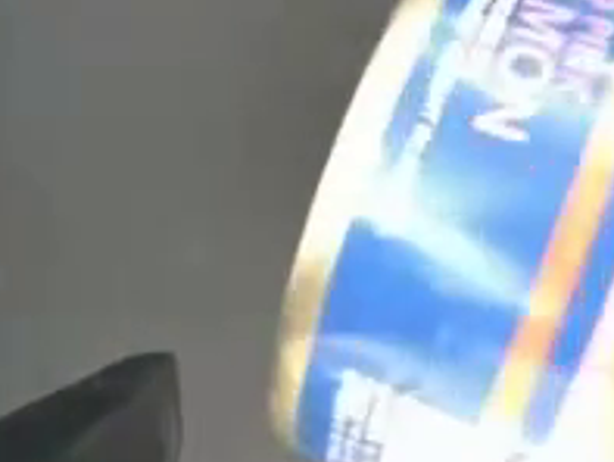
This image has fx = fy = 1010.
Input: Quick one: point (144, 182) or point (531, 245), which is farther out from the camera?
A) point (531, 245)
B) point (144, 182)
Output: B) point (144, 182)
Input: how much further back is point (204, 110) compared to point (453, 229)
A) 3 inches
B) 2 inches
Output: A) 3 inches
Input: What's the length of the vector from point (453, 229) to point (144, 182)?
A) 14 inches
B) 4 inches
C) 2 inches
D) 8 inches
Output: B) 4 inches
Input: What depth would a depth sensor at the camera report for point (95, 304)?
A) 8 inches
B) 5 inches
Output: A) 8 inches
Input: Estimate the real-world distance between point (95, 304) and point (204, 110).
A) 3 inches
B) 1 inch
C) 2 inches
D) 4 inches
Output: C) 2 inches
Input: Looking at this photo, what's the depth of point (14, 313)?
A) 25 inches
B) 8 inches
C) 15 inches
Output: B) 8 inches
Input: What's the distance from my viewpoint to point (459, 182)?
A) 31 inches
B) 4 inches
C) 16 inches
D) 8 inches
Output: B) 4 inches
